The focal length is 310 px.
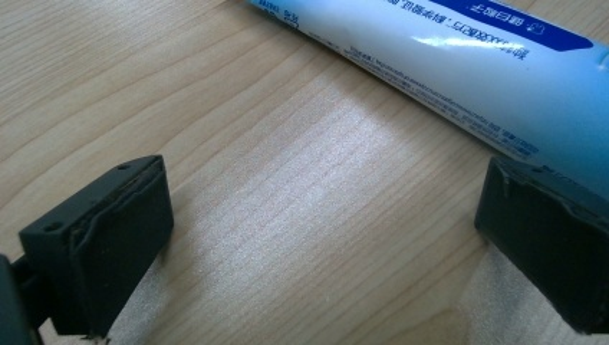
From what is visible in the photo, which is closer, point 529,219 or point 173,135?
point 529,219

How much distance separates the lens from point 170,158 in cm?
10.5

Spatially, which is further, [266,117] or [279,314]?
[266,117]

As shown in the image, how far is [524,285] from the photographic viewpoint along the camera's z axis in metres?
0.093

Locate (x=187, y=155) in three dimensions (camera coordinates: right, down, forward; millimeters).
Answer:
(-40, -6, 106)

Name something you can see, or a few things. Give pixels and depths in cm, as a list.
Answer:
- tube (447, 65): 9.4 cm

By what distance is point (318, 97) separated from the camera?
11.6 cm

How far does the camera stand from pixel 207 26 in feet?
0.421

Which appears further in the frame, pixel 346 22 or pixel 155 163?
pixel 346 22

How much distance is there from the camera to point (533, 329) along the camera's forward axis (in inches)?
3.47

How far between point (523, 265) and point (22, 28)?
0.192 meters

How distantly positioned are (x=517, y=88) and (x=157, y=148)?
0.113 metres

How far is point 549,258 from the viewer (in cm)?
6.5

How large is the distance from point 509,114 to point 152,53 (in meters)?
0.127

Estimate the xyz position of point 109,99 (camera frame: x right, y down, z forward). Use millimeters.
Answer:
(-72, -27, 114)

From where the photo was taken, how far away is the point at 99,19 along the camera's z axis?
0.128 metres

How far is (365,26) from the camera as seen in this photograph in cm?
10.3
